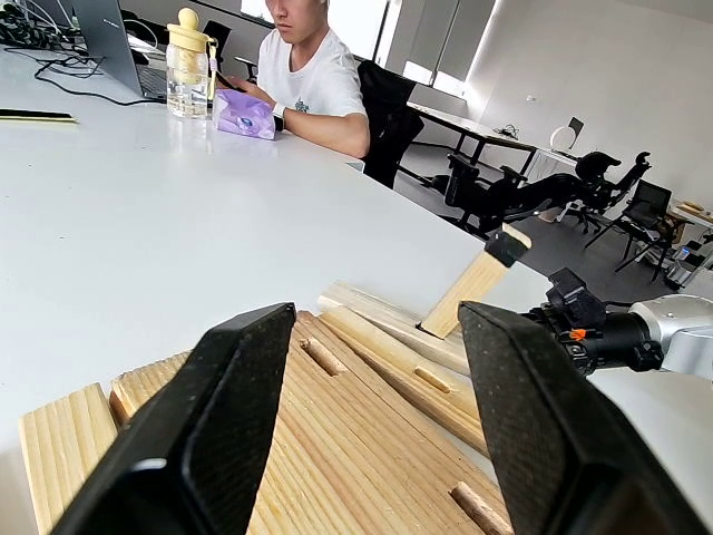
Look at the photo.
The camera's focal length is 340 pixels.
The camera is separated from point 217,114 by 27 in.
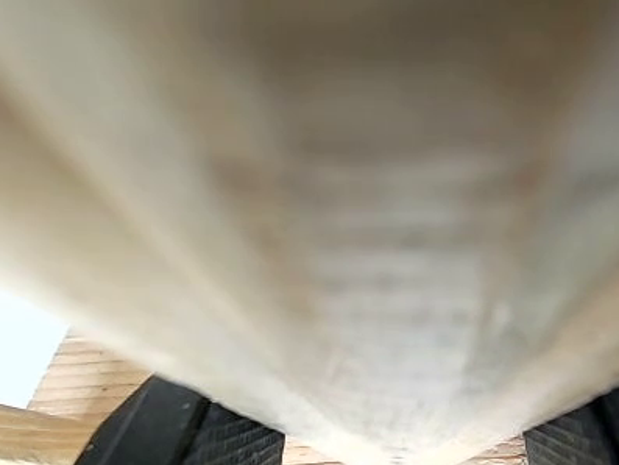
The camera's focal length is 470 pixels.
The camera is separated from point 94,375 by 8 in.
